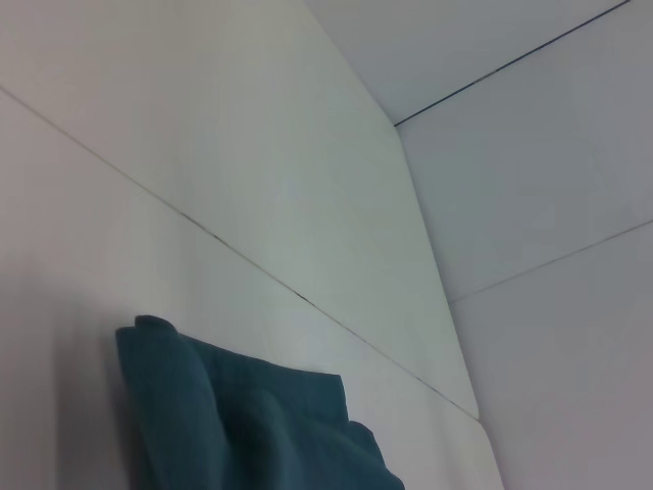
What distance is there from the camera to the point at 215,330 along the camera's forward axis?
1.272ft

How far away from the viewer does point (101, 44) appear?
41.1 centimetres

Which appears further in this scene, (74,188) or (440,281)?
(440,281)

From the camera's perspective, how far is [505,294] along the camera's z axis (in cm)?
92.4

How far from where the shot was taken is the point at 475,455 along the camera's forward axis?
0.764 meters

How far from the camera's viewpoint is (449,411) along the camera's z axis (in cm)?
74.3

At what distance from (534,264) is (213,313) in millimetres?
645

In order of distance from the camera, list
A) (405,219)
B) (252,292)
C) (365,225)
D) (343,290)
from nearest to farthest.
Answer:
(252,292), (343,290), (365,225), (405,219)

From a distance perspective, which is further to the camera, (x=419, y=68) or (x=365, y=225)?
(x=419, y=68)

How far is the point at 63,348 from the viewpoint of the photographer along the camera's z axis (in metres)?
0.279

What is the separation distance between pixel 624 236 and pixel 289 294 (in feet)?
1.859

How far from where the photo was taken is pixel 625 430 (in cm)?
76.7

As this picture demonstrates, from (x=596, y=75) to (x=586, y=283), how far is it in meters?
0.336

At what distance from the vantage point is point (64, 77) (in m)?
0.362

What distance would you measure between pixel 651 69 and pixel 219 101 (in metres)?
0.698

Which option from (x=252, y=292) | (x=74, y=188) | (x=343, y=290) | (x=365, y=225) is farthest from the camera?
(x=365, y=225)

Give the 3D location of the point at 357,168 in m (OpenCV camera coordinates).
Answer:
(0.050, -0.107, 0.824)

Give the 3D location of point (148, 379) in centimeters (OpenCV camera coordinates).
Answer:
(-7.8, 5.9, 28.5)

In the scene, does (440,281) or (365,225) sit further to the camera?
(440,281)

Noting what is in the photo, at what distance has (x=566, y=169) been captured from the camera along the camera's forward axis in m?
0.937

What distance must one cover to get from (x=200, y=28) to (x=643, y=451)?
68.6 cm

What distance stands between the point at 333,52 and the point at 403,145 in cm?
23.9

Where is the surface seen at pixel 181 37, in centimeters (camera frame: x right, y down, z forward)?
(-11.5, -17.6, 52.0)
